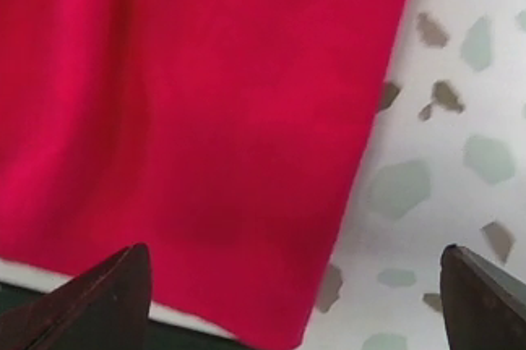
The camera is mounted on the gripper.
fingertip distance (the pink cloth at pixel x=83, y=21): 8.2cm
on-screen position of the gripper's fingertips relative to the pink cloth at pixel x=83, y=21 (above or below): below
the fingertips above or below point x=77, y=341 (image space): above
